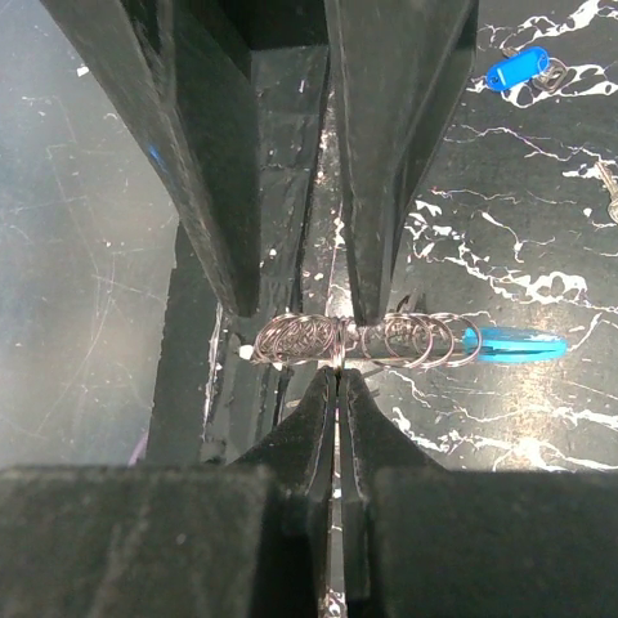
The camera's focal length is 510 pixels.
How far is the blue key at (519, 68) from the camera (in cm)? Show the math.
Real span ≈ 5.0 cm
Edges: (487, 84), (547, 55)
Apparent span = √((547 − 487)² + (84 − 55)²) = 67 px
Depth = focal length × real span ÷ apparent span = 510 × 5.0 ÷ 67 = 38.1 cm
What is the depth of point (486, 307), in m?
0.403
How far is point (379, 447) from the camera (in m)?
0.087
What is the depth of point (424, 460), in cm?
8.1
